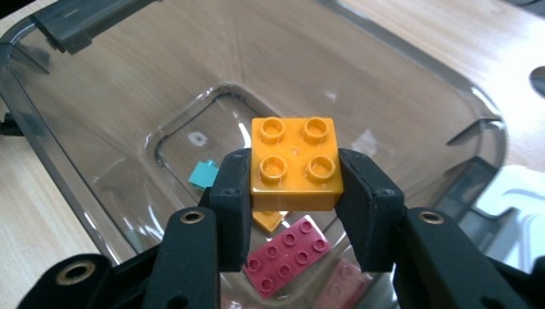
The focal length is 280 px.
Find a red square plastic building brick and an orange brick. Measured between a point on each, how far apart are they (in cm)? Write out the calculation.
Red square plastic building brick: at (280, 260), depth ≈ 20.5 cm
Orange brick: at (296, 179), depth ≈ 9.0 cm
Difference across the image ≈ 7.0 cm
Depth difference = 20.5 - 9.0 = 11.5 cm
Straight-line distance = √(difference across the image² + depth difference²) = √(7.0² + 11.5²) = 13.5 cm
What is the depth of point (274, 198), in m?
0.089
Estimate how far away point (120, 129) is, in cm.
24.6
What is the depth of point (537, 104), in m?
0.270
